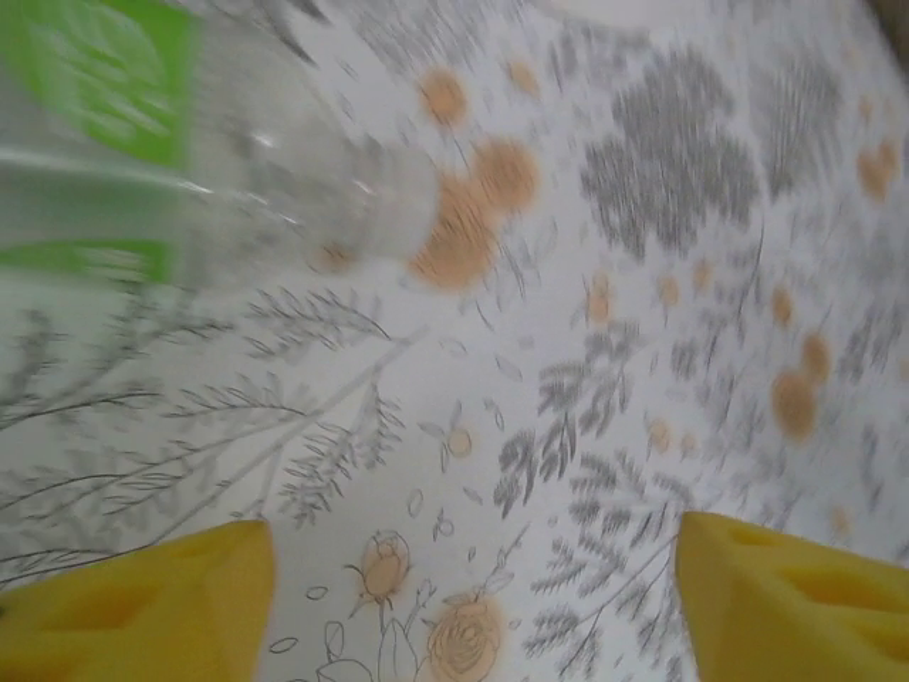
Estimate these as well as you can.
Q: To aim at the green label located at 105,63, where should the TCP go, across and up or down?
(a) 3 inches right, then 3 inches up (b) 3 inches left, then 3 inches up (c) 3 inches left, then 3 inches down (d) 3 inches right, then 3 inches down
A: b
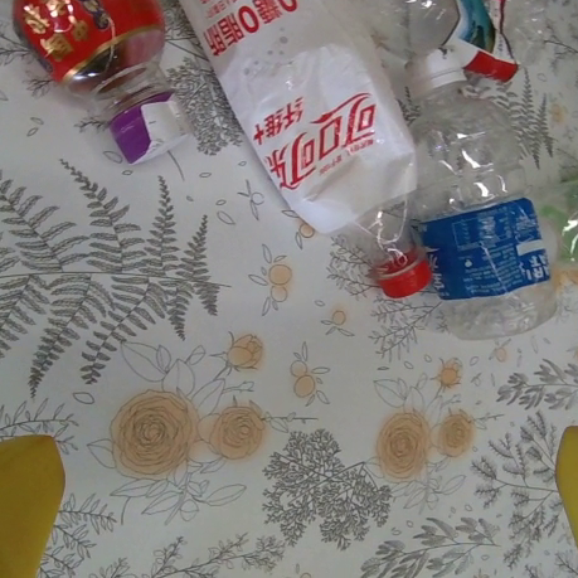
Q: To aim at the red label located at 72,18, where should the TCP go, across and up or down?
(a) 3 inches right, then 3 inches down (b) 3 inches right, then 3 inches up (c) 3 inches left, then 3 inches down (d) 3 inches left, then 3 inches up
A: d
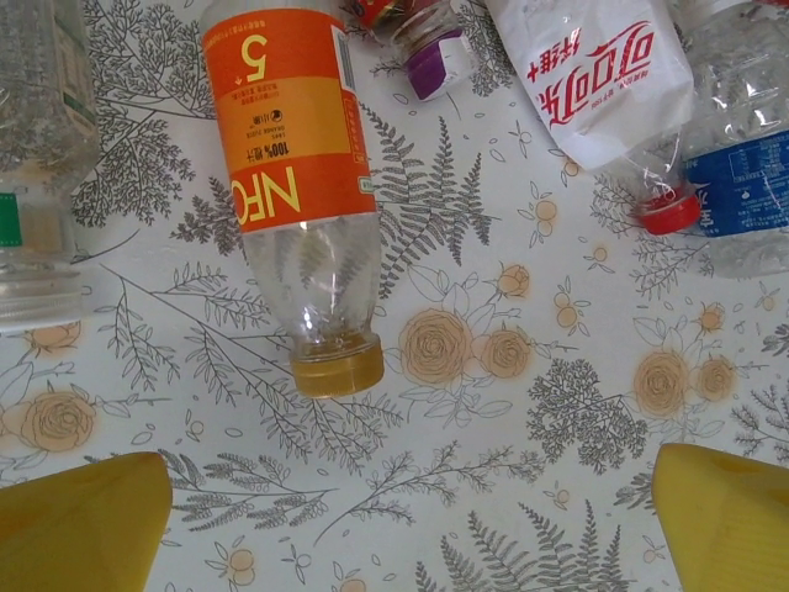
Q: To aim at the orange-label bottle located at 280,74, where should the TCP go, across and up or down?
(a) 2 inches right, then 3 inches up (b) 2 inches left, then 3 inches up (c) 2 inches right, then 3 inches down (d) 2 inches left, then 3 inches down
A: b
